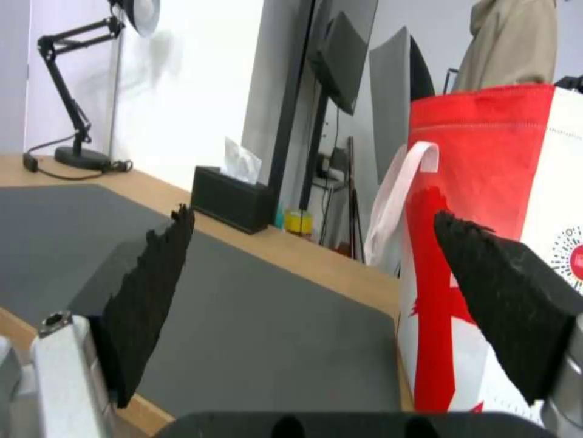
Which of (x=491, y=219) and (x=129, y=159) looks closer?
(x=491, y=219)

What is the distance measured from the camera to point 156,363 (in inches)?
13.22

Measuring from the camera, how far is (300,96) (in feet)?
4.30

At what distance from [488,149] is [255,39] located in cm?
80.2

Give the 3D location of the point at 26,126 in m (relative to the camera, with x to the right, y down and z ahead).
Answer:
(-1.128, -0.290, 1.225)

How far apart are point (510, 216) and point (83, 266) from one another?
0.53 metres

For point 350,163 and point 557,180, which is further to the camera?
point 350,163

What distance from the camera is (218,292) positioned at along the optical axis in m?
0.49

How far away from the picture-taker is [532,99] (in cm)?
22.1

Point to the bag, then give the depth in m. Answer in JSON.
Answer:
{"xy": [504, 201], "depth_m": 0.240}

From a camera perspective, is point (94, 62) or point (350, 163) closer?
point (94, 62)

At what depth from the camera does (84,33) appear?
933mm

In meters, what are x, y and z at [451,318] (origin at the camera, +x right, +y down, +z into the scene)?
(0.152, 0.072, 0.279)

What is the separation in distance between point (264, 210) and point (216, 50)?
0.42 metres

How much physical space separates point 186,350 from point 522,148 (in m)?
0.38

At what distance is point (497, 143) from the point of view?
241mm

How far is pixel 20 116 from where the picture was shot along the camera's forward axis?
3.969 ft

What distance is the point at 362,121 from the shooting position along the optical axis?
2860 millimetres
